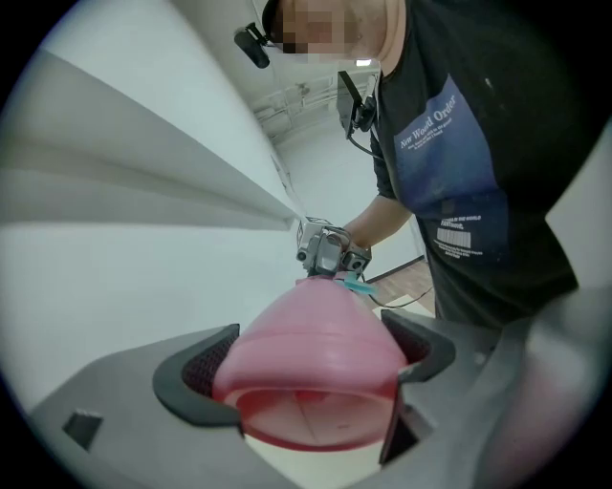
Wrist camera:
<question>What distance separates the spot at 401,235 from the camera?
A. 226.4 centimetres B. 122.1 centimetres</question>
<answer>A</answer>
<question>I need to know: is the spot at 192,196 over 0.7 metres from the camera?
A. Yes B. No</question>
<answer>B</answer>
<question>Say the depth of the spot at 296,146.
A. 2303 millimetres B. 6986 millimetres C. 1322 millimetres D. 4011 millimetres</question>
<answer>A</answer>
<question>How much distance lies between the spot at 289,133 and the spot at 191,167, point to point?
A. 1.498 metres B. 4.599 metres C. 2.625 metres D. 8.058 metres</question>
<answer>C</answer>
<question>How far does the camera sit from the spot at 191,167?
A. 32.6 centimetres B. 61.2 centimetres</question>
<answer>A</answer>
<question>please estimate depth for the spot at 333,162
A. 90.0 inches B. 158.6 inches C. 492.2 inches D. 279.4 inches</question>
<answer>A</answer>
